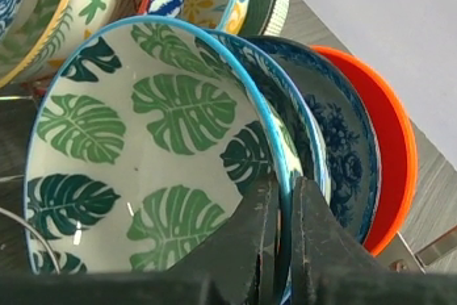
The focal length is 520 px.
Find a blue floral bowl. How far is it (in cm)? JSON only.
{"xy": [339, 112], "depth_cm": 21.2}
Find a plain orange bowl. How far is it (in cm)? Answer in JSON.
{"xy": [389, 118], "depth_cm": 22.5}
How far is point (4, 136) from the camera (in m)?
0.263
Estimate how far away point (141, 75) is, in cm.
18.1
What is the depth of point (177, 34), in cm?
15.8
